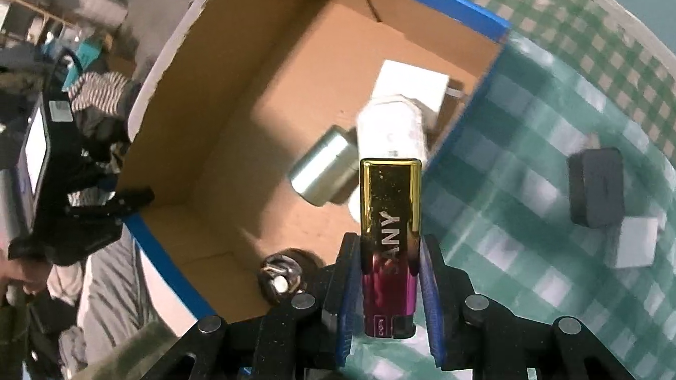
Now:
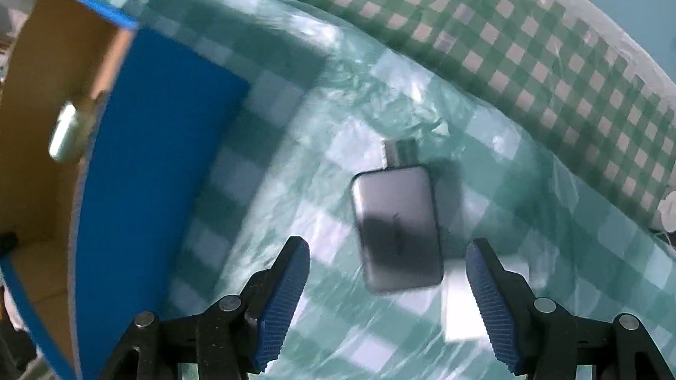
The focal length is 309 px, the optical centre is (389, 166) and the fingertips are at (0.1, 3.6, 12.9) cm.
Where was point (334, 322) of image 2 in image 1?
[537, 261]
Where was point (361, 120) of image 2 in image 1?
[567, 120]
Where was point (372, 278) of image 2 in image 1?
[589, 214]
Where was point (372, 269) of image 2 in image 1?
[590, 208]
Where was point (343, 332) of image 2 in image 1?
[543, 270]
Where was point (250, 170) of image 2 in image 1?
[490, 146]
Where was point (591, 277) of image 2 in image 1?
out of view
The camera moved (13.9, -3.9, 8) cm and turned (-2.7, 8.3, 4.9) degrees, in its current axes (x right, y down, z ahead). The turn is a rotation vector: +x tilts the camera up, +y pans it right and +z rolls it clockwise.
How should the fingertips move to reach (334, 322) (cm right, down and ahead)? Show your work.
In image 1: (537, 261)
Lens distortion: too large to triangulate
Depth ≈ 18.5 cm
Right of the camera ≈ -3.6 cm
Down from the camera ≈ 10.4 cm
From the fingertips = (right, down, depth) − fingertips = (-3.6, 10.4, 18.5) − (0.1, 3.6, 12.9) = (-3.7, 6.8, 5.6) cm
Is that point where the fingertips would close? no
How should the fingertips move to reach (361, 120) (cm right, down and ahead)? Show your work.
In image 1: (567, 120)
Lens distortion: too large to triangulate
Depth ≈ 18.3 cm
Right of the camera = (x − centre x) × depth / focal length = (361 − 389) × 18.3 / 309 = -1.7 cm
Down from the camera = (y − centre y) × depth / focal length = (120 − 166) × 18.3 / 309 = -2.7 cm
From the fingertips = (right, down, depth) − fingertips = (-1.7, -2.7, 18.3) − (0.1, 3.6, 12.9) = (-1.8, -6.3, 5.4) cm
Is that point where the fingertips would close? no
